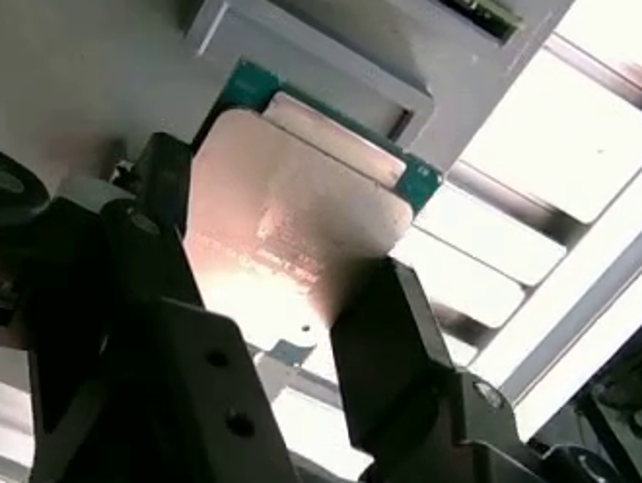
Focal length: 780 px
The distance from the camera to the spot at x=512, y=448 is 11.1 cm.
Ranking the spot at x=343, y=88 and the spot at x=450, y=238 by depth, the farther comes out as the spot at x=450, y=238.
The image puts the spot at x=197, y=482 at a depth of 6.8 cm.
The distance from the camera to the spot at x=535, y=74 is 20.2 cm.
The 3D distance between the spot at x=197, y=482 and the spot at x=456, y=242 comes to 16.4 cm.
The spot at x=427, y=376 and the spot at x=456, y=242 differ in depth, and the closer of them is the spot at x=427, y=376.
